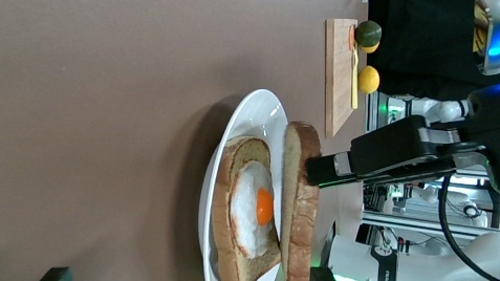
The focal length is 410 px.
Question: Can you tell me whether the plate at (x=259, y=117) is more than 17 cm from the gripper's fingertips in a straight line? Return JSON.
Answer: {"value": true}

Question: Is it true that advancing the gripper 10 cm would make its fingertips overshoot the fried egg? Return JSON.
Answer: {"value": false}

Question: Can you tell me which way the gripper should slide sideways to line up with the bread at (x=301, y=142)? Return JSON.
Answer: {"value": "right"}

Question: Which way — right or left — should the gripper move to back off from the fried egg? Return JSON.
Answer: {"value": "left"}

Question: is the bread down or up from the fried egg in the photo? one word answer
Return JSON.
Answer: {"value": "up"}

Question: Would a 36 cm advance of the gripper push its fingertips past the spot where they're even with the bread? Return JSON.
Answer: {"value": true}

